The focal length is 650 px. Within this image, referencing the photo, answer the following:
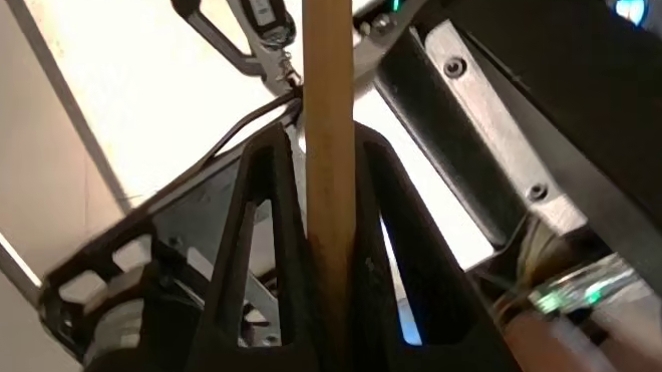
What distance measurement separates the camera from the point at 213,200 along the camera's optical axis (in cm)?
40.3

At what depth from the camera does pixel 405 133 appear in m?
0.365

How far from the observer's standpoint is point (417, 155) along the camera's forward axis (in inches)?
14.60

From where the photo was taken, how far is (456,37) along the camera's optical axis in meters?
0.339

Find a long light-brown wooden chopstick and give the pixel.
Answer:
(324,8)

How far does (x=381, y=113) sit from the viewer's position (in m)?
0.357

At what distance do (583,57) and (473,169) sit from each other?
0.453 ft

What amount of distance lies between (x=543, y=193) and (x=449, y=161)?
2.13 inches

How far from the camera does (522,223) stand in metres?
0.410

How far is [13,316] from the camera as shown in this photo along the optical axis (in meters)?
0.570

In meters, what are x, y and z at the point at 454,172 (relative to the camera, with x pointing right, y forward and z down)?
(0.069, 0.384, -0.008)

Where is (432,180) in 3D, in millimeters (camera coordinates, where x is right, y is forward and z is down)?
(55, 376, -3)

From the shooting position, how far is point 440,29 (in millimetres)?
340
